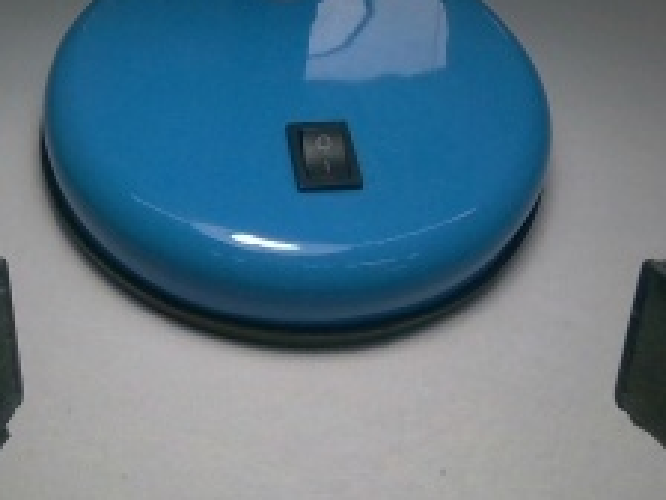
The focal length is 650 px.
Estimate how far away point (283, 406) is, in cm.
14.3
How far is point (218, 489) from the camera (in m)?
0.13
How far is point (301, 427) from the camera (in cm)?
14.1
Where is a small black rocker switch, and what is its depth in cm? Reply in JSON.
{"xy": [322, 156], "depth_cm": 15.1}
